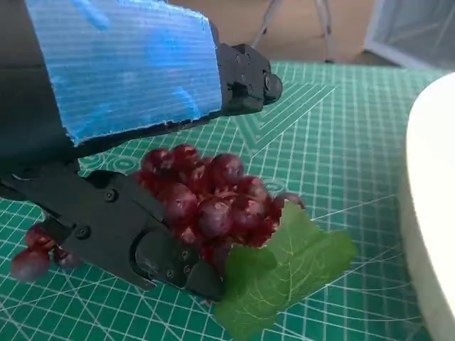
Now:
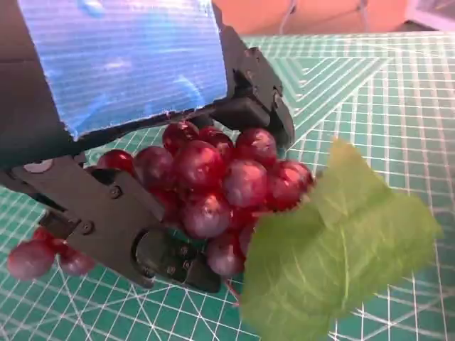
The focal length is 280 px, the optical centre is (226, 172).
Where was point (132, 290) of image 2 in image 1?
hidden
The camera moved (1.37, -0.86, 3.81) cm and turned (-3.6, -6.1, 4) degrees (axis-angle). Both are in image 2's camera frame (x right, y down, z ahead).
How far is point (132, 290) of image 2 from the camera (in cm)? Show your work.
Same point in image 1: hidden, so can't triangulate
Depth by eye ≈ 13.4 cm
